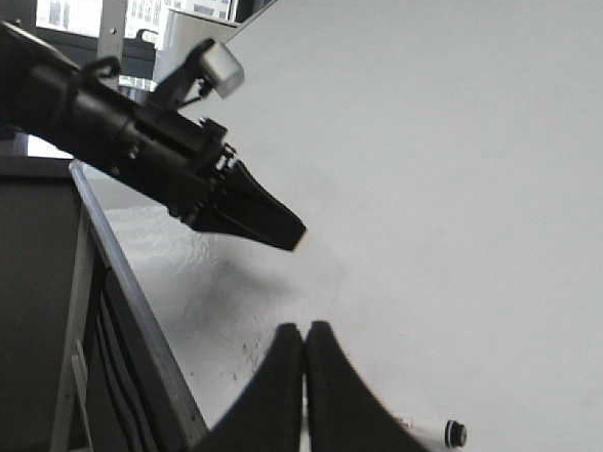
(1) Need depth of the surface at (x=167, y=376) from the camera. I need it in m. Return JSON.
Solution: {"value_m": 0.451}
(2) Need depth of the surface at (x=170, y=290) from the camera. I need it in m. Return JSON.
Solution: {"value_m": 0.537}
(3) Need depth of the surface at (x=576, y=8) from the camera. I need it in m. Return JSON.
Solution: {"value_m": 0.462}
(4) Need depth of the surface at (x=512, y=439) from the camera. I need it in m. Return JSON.
Solution: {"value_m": 0.291}
(5) Need depth of the surface at (x=476, y=393) from the camera. I need it in m. Return JSON.
Solution: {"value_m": 0.317}
